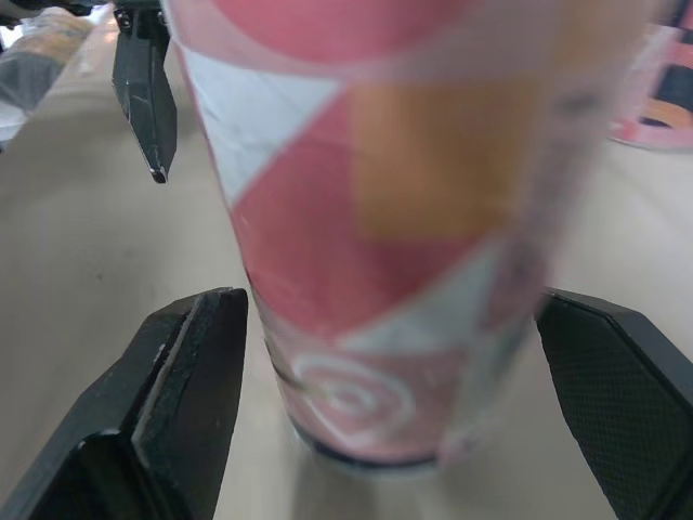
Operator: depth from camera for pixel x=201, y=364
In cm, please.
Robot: Maybe 6.6 cm.
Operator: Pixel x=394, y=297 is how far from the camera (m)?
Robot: I'd estimate 0.062 m.
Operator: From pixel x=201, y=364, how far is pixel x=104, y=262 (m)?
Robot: It comes to 0.109 m.
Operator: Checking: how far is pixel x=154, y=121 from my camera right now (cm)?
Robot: Approximately 13.6 cm.
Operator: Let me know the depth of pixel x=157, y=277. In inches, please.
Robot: Pixel x=157, y=277 sits about 5.8 in away.
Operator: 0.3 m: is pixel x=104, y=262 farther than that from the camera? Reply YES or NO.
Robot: NO.
